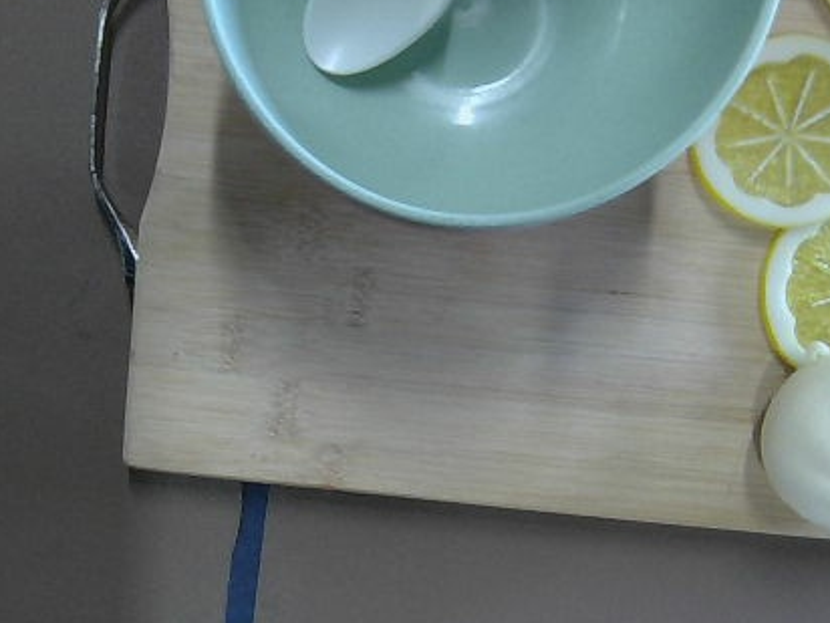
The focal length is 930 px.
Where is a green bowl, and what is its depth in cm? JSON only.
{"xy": [577, 71], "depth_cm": 25.9}
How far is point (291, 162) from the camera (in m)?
0.292
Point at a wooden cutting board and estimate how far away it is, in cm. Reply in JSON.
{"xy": [571, 367], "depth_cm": 30.1}
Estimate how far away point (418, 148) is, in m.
0.260
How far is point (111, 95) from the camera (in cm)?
30.0
